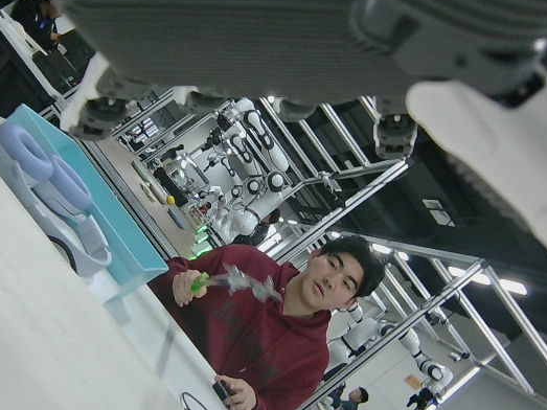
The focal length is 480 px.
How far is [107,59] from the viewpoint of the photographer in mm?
95

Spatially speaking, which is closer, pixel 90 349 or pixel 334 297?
pixel 90 349

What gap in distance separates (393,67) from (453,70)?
0.011m

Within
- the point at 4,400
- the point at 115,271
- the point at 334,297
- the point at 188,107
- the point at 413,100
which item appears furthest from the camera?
the point at 334,297

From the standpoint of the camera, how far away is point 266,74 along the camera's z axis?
9.5 cm

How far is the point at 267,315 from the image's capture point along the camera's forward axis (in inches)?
48.21

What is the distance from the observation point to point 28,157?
0.706 metres

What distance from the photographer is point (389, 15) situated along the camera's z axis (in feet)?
0.241

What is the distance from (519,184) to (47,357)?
0.354 metres

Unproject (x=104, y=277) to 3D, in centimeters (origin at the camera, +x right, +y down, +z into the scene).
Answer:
(-27.7, 11.9, 77.6)

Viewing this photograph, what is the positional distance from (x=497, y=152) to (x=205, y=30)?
0.180 feet

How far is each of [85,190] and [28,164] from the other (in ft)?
0.378

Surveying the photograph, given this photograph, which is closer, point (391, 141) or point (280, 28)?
point (280, 28)

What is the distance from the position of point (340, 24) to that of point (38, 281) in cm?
42.6

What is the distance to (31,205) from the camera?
662 millimetres

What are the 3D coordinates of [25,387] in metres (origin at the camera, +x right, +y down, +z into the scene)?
(-0.159, 0.117, 0.301)

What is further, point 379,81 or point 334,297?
point 334,297

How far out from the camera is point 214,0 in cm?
7.7

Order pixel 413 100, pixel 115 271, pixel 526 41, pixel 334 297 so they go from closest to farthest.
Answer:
pixel 526 41
pixel 413 100
pixel 115 271
pixel 334 297

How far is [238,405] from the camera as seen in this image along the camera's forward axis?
3.344ft

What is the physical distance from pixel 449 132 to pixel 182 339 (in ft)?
3.296

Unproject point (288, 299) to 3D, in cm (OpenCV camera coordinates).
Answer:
(3.7, 24.3, 124.0)

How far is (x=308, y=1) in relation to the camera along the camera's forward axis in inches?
2.97
